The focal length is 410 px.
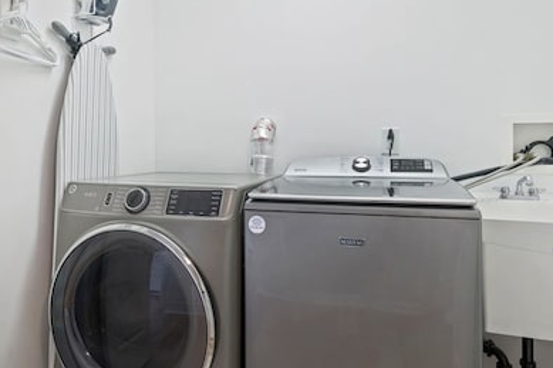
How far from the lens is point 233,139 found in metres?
2.19

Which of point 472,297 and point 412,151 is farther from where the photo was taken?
point 412,151

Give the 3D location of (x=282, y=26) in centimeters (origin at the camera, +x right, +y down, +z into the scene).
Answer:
(3, -82, 207)

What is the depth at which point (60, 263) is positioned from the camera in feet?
4.61

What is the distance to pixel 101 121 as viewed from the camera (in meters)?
1.72

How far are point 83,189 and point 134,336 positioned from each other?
0.54 metres

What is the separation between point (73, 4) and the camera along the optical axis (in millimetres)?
1585

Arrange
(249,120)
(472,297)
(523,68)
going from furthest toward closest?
(249,120) > (523,68) > (472,297)

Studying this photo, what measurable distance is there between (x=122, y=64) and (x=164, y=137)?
0.48 metres

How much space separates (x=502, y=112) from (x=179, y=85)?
5.25 feet

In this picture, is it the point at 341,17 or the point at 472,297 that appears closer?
the point at 472,297

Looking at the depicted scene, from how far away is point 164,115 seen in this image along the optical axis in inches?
89.6

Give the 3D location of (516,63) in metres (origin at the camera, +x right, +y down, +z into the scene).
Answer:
(1.04, -0.53, 1.83)

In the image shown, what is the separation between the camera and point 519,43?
182 centimetres

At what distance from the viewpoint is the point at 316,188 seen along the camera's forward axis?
1.47 m

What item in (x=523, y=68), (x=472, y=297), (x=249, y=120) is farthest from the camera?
(x=249, y=120)

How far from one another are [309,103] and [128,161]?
0.97 metres

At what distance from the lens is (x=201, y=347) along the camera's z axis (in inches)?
51.4

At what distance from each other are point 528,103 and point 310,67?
0.97 metres

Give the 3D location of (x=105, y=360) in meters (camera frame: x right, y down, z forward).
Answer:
(-0.59, 0.60, 1.43)

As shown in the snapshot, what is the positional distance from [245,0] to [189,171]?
0.97 metres

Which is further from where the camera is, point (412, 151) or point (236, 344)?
point (412, 151)

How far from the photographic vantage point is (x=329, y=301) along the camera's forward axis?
1262 mm
